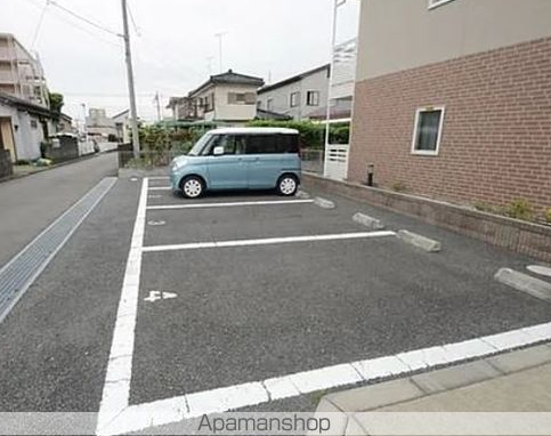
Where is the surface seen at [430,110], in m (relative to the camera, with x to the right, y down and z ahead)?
(3.11, -2.18, 6.90)

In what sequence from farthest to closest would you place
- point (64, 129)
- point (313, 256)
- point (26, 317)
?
point (64, 129) > point (313, 256) > point (26, 317)

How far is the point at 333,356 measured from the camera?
7.92 ft

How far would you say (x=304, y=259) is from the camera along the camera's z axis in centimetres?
428

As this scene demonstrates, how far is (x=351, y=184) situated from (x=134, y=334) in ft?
21.4

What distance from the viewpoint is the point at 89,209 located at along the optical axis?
7.12 meters

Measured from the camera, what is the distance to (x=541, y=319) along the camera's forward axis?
2.97 m

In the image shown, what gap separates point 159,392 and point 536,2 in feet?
22.2

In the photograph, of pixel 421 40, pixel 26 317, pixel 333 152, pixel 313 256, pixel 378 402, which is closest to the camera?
pixel 378 402

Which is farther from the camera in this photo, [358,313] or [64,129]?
[64,129]

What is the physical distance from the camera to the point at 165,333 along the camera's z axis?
2641mm

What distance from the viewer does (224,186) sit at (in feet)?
27.5

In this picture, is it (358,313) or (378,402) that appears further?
(358,313)

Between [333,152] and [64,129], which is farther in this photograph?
[64,129]

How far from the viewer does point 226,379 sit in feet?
7.11

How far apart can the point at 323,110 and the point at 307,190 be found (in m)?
14.6

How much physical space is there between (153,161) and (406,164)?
10.5m

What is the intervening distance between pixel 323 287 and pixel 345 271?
20.9 inches

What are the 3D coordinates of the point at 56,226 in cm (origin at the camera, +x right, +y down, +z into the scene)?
(-379, 14, 576)

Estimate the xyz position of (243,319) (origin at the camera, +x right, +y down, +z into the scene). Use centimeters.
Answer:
(-27, 84, 288)

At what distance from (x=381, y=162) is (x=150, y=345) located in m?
7.17

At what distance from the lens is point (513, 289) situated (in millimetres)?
3525

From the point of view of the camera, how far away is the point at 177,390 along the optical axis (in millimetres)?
2060
